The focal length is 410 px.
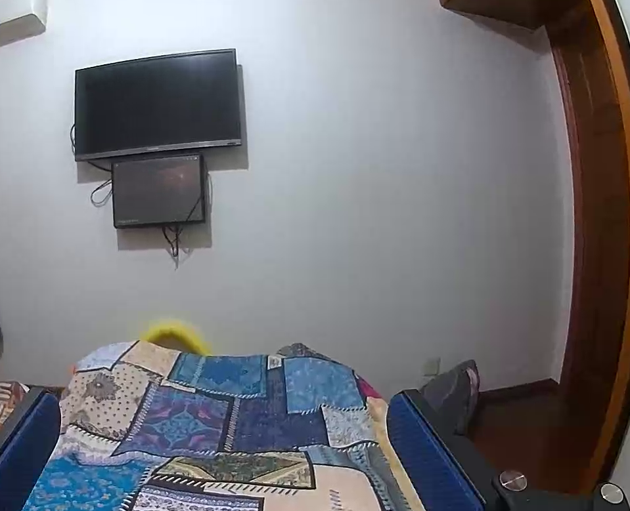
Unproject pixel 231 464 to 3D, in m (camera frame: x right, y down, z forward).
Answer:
(-0.120, 0.334, 0.577)

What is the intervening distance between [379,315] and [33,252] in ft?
5.259

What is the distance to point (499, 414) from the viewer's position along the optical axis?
1823 millimetres

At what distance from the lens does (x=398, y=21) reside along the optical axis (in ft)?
5.623

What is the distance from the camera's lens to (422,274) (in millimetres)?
1806

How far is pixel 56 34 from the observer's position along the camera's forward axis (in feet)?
4.788

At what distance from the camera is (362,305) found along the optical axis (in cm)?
177.4

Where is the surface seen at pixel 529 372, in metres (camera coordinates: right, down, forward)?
(1.233, 0.606, 1.973)

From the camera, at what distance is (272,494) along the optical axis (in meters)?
0.494

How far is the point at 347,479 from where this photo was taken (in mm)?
552

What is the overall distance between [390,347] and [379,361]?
83 mm

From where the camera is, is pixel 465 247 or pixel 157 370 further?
pixel 465 247

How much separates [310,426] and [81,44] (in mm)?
1855

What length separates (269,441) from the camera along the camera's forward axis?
2.454ft

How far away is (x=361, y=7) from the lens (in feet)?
5.525

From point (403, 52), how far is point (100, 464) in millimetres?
1933

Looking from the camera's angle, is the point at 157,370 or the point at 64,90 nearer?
the point at 157,370

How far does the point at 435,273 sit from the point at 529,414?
3.023 ft

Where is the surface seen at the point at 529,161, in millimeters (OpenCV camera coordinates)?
(1133, -489, 1859)

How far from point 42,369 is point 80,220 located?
2.492ft
